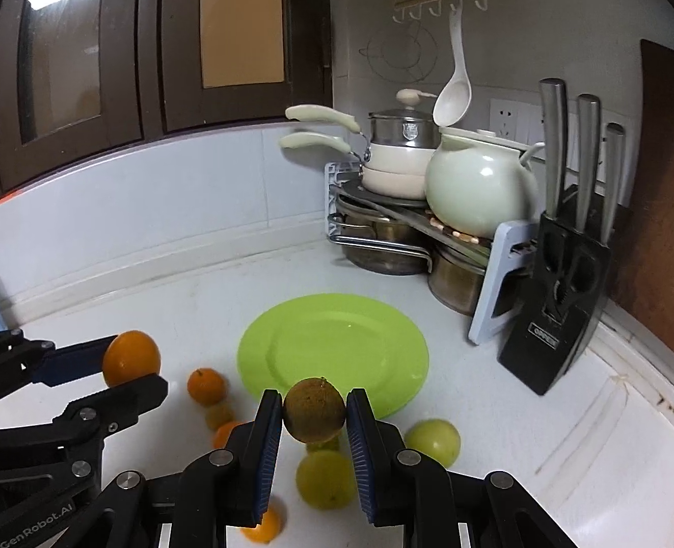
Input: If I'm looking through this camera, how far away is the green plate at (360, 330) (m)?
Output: approximately 0.403 m
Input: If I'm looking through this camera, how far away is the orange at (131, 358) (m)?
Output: approximately 0.122 m
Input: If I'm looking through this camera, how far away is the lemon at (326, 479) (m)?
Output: approximately 0.189 m
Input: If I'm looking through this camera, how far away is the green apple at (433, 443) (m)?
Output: approximately 0.221 m
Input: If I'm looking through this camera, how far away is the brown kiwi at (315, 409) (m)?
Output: approximately 0.108 m
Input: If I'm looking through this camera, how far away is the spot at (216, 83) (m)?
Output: approximately 0.508 m
